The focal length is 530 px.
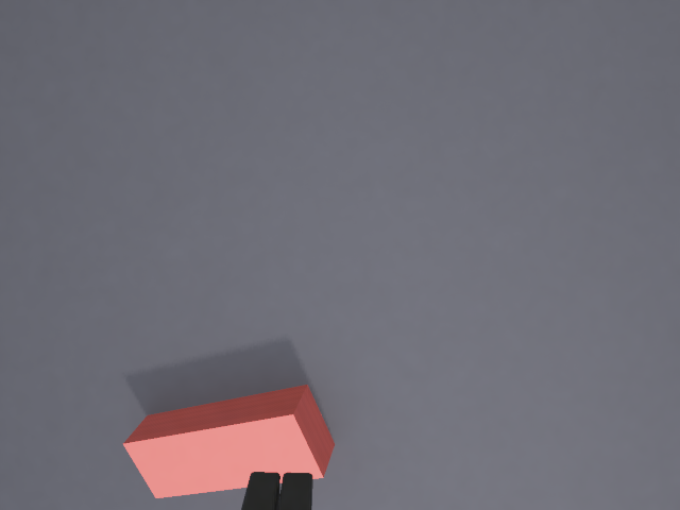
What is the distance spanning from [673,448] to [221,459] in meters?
0.230

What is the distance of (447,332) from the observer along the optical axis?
0.259 m

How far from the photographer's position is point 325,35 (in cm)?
21.9

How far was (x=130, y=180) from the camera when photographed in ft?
0.879

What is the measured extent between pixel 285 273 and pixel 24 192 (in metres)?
0.150

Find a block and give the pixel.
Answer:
(231, 442)

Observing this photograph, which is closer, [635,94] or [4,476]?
[635,94]

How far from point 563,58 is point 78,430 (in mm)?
355

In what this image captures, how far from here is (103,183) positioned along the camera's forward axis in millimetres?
272

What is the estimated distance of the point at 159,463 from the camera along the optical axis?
307mm

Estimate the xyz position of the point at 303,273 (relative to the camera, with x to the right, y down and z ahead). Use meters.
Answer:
(-0.018, 0.009, 0.265)

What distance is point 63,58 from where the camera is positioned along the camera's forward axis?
0.823 ft

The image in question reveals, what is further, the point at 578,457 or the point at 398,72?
the point at 578,457

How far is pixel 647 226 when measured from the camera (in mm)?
219

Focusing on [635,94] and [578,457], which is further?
[578,457]

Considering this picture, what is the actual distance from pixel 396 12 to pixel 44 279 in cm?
24.4

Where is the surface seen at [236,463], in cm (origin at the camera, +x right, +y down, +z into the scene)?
(-5.7, 11.5, 29.2)

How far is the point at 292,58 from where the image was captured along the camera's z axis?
0.226 m
